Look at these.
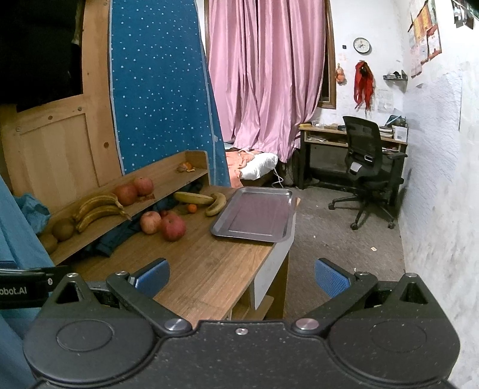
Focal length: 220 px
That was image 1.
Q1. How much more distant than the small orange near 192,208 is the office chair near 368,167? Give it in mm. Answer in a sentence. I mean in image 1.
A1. The depth gap between the small orange near 192,208 and the farther office chair near 368,167 is 944 mm.

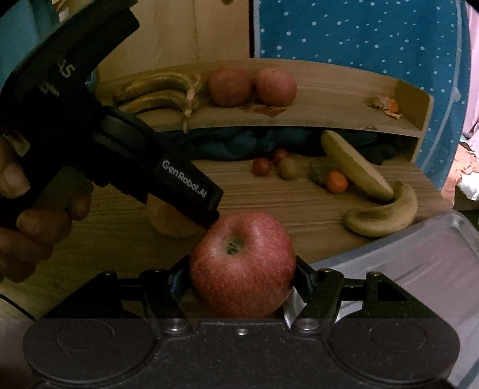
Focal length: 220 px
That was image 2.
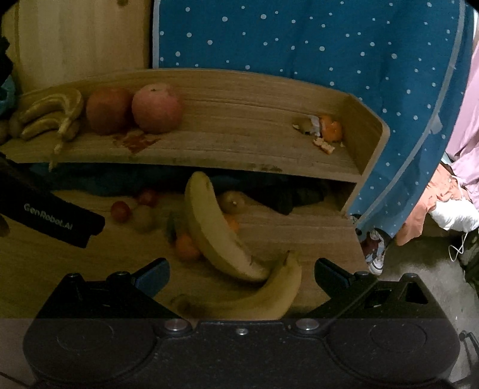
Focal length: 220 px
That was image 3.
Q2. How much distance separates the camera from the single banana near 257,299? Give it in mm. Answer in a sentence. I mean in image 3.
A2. The range from the camera to the single banana near 257,299 is 174 mm.

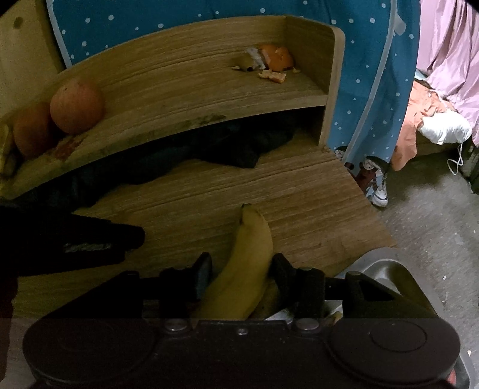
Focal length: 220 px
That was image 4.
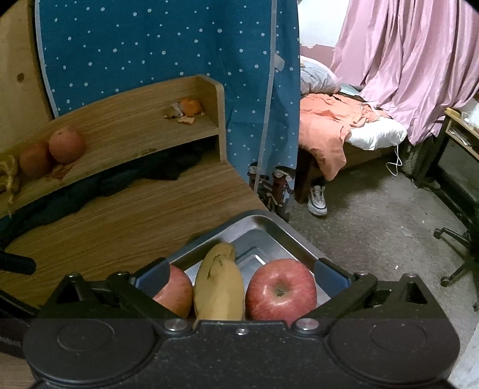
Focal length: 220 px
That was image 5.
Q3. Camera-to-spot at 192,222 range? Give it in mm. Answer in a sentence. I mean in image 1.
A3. Along the camera's viewing axis, the spot at 192,222 is 633 mm out.

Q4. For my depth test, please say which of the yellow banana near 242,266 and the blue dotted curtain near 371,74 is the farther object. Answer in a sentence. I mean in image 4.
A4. For the yellow banana near 242,266 versus the blue dotted curtain near 371,74, the deeper object is the blue dotted curtain.

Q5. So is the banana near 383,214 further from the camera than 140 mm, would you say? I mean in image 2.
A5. Yes.

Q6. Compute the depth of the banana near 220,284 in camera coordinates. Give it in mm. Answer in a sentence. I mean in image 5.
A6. The banana near 220,284 sits 170 mm from the camera.

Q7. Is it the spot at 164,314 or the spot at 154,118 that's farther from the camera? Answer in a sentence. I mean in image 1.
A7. Between the spot at 164,314 and the spot at 154,118, the object deeper in the scene is the spot at 154,118.

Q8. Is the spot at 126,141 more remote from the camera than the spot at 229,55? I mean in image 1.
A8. No.

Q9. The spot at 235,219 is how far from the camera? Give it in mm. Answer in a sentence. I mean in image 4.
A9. Along the camera's viewing axis, the spot at 235,219 is 196 mm out.

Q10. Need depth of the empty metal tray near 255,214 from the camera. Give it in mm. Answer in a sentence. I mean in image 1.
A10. Looking through the camera, the empty metal tray near 255,214 is about 656 mm away.

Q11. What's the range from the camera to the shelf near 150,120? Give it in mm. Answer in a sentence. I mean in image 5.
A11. From where the picture was taken, the shelf near 150,120 is about 372 mm away.

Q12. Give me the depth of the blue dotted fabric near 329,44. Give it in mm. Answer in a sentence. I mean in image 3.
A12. The camera sees the blue dotted fabric near 329,44 at a depth of 227 mm.

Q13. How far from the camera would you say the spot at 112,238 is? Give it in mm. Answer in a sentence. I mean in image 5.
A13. The spot at 112,238 sits 276 mm from the camera.

